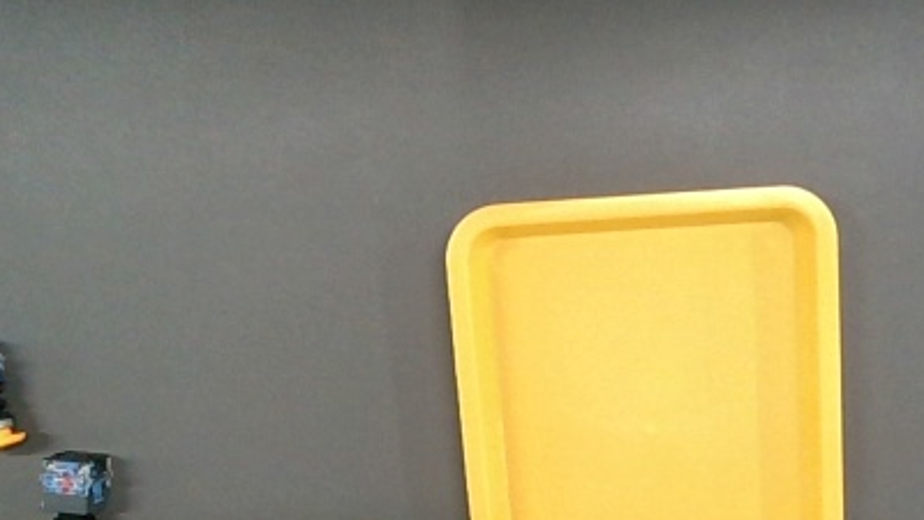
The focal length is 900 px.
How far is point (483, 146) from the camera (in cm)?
62.6
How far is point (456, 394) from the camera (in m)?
0.656
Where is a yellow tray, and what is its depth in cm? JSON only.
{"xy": [645, 340], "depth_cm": 64.6}
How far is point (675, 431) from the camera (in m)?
0.657
